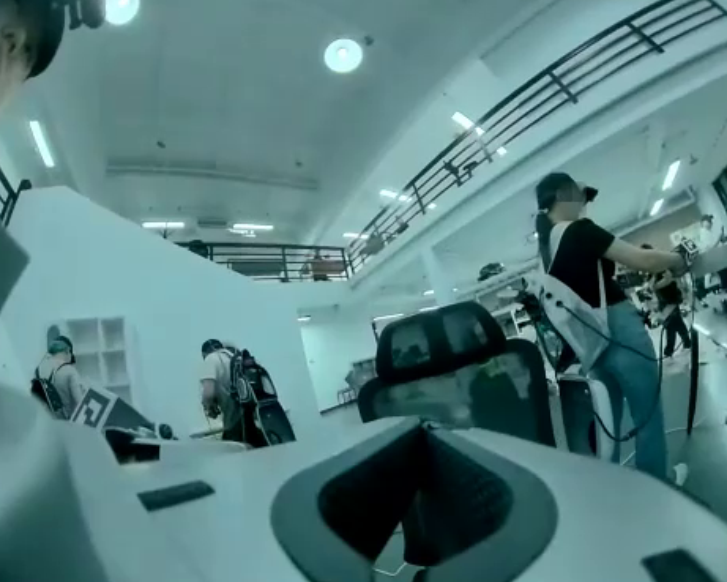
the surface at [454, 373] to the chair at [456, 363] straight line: 0.03m
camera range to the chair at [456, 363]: 0.60m
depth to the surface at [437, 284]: 3.24m
